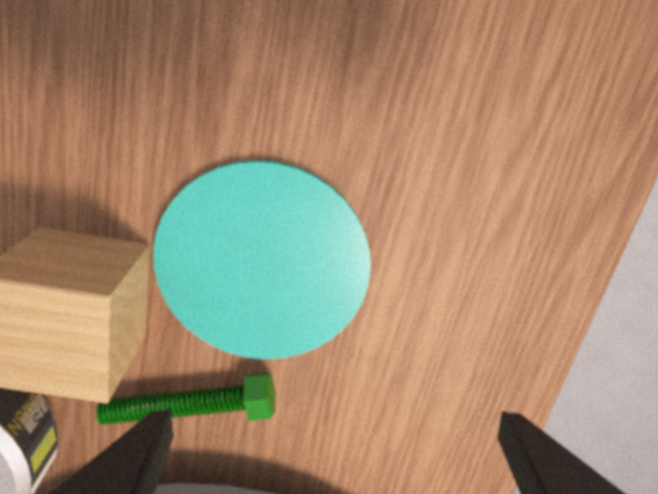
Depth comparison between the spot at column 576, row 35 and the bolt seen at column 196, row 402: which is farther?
The bolt seen at column 196, row 402.
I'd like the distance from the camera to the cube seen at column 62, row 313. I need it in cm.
Roughly 18.6 cm.
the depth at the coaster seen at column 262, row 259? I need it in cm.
Roughly 22.4 cm.
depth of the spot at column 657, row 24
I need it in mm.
Roughly 192 mm.
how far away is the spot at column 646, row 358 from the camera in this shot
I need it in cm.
Roughly 125.0 cm.
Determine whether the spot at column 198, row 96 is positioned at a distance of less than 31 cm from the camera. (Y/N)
Y.
